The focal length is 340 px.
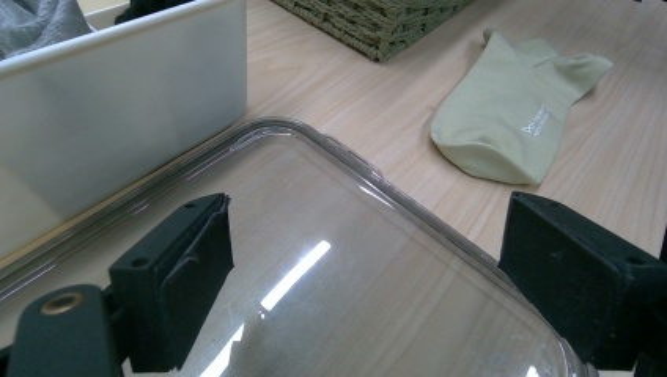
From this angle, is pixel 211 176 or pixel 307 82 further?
pixel 307 82

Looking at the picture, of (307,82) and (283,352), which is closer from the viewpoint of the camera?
(283,352)

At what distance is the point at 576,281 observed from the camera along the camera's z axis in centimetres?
6.4

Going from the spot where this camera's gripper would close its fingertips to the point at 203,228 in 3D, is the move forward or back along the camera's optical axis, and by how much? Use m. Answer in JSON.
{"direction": "back", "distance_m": 0.032}

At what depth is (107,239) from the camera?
0.15m

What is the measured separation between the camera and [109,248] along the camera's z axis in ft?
0.47

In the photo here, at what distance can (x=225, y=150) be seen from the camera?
18.3cm

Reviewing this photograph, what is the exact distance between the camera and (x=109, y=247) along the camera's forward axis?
14.5 centimetres

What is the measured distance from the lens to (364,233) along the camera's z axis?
165mm

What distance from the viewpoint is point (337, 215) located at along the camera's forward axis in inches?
6.64

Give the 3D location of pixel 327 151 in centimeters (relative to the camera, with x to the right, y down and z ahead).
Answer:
(-0.3, -2.0, 19.2)

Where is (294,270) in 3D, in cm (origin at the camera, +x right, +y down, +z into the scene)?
(-1.6, 3.7, 15.0)

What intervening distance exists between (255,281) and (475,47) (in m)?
0.26

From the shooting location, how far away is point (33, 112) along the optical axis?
107 millimetres

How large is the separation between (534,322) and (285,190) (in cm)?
12.8

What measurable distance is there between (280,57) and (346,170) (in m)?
0.11

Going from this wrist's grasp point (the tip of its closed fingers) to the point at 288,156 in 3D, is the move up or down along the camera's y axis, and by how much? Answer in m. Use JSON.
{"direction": "up", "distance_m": 0.024}

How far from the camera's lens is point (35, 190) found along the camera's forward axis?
124 millimetres

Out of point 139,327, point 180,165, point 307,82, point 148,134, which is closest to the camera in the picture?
point 139,327

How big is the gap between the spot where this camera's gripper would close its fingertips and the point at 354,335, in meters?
0.06

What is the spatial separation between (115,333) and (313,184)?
0.12 meters

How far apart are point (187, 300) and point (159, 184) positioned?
10.9cm

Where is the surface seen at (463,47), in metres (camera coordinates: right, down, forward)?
(0.108, -0.115, 0.279)

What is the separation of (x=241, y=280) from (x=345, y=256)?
4.7cm

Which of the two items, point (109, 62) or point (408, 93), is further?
point (408, 93)

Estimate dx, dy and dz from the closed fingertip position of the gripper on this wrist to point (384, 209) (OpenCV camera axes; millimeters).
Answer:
(16, 5, 62)

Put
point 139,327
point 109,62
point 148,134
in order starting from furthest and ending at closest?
point 148,134, point 109,62, point 139,327
